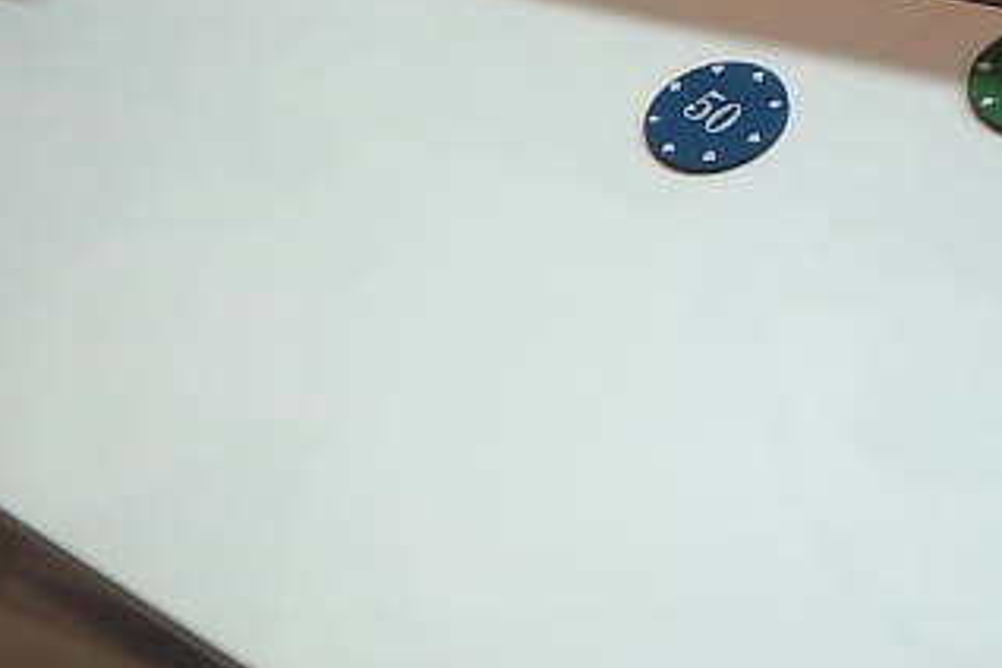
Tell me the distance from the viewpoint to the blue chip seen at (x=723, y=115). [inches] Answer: 15.1 inches
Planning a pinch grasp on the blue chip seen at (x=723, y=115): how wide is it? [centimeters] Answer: 3.9 centimeters
